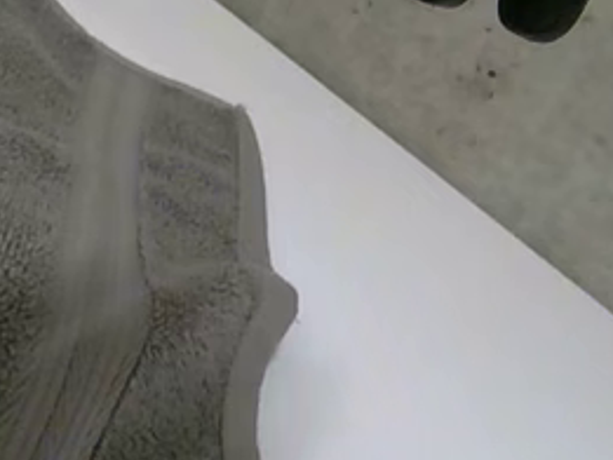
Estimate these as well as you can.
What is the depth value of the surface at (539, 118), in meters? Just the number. 0.643
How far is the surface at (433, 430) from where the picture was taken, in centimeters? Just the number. 41.2
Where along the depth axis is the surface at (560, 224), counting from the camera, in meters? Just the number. 0.657
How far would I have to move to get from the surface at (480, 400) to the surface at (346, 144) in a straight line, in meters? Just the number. 0.221
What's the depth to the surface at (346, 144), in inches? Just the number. 24.4
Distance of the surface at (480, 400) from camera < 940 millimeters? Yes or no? yes
